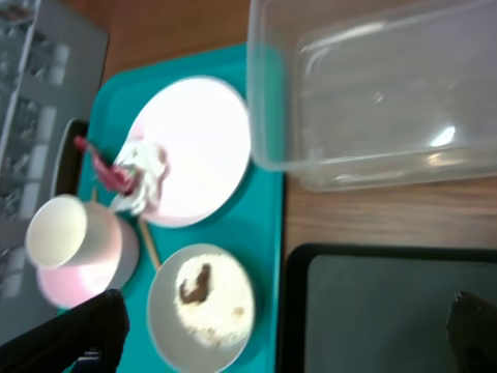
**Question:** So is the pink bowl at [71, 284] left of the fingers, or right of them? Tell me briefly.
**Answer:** From what I can see, left.

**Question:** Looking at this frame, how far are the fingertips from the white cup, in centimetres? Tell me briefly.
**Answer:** 35.0 cm in a straight line.

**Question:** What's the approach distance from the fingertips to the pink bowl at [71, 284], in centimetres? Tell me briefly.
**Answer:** Roughly 24.3 cm ahead of the tips.

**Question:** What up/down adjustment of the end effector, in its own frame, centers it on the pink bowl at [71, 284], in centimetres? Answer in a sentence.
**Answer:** It's 20.6 cm down.

